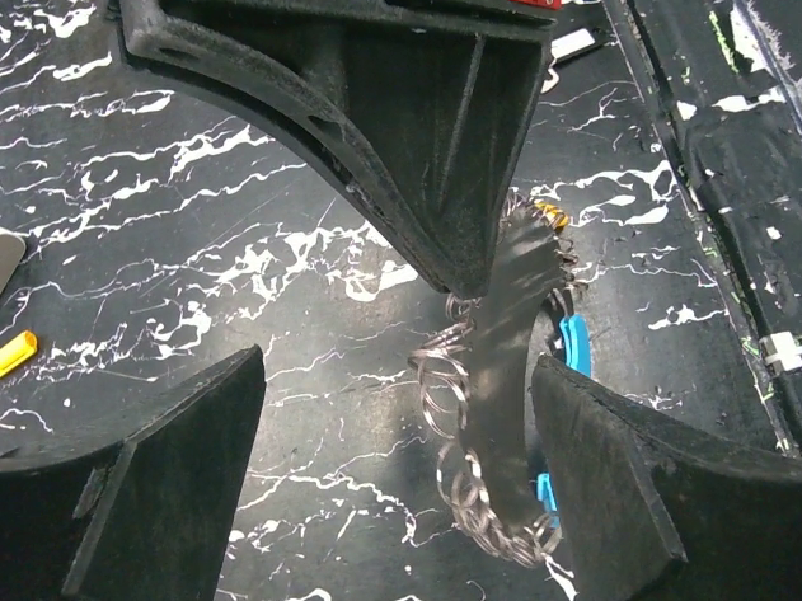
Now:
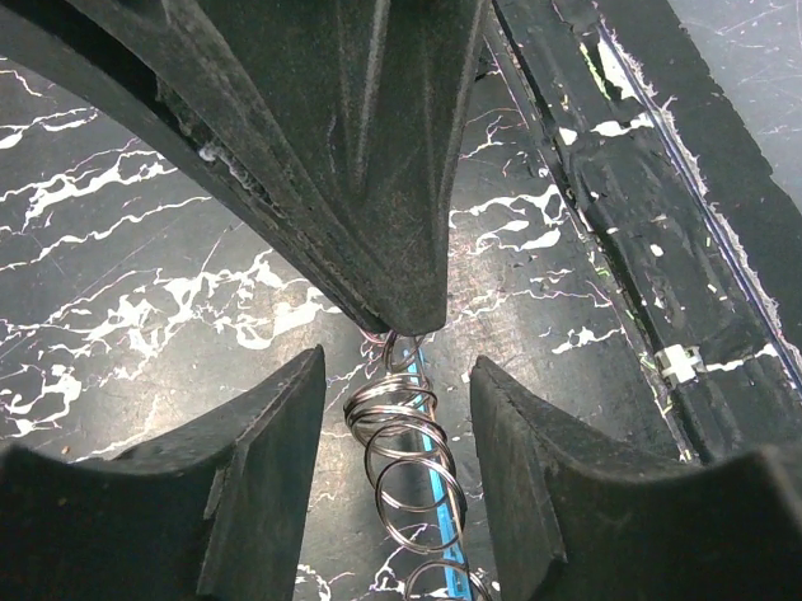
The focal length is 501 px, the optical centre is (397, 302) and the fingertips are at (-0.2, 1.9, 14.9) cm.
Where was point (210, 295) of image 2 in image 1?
[324, 249]
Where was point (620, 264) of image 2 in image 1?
[731, 246]
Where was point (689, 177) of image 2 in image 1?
out of view
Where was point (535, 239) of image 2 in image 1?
[641, 215]
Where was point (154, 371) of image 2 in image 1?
[272, 314]
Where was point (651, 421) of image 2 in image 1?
[748, 405]
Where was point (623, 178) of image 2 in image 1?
[744, 156]
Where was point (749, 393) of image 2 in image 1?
out of view
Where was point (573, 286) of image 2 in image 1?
[677, 264]
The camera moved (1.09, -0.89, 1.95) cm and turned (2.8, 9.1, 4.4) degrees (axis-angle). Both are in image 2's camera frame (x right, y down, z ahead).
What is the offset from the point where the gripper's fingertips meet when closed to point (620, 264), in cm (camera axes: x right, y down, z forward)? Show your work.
Match in image 1: (731, 246)
Lens distortion: small, but there's too little parallax to triangulate reliably
Depth: about 30.2 cm
Right of the camera: about 13.6 cm
Down from the camera: about -2.3 cm
Offset = (right, down, depth) - fingertips = (13.6, -2.3, 30.2) - (-0.2, 1.9, 14.9) = (13.8, -4.2, 15.3) cm
If I closed now, would that point be between the fingertips? no
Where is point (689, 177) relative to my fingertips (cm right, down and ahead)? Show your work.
Match in image 1: out of view, so can't triangulate
Depth: about 31.5 cm
Right of the camera: about 18.6 cm
Down from the camera: about -8.0 cm
Offset = (right, down, depth) - fingertips = (18.6, -8.0, 31.5) - (-0.2, 1.9, 14.9) = (18.8, -9.9, 16.6) cm
If I closed now, would that point be between the fingertips? no
